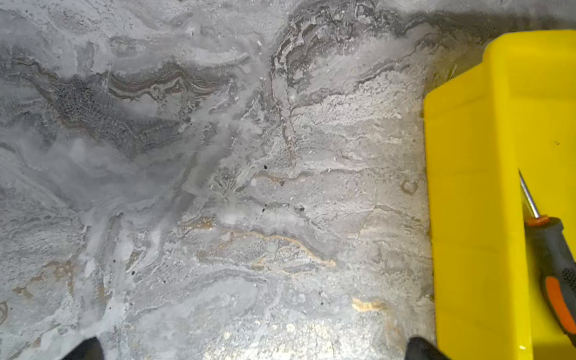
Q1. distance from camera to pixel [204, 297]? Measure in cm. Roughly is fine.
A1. 21

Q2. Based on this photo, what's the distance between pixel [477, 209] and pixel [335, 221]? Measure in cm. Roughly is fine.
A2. 9

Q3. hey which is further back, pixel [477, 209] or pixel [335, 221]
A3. pixel [335, 221]

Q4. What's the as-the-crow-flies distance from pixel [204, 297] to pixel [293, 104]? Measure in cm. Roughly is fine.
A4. 15

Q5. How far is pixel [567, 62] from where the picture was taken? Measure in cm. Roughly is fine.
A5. 22

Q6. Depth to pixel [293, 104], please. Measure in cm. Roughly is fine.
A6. 24

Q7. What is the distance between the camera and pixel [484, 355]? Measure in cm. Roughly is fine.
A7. 20

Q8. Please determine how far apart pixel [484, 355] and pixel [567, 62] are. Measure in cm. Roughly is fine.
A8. 18

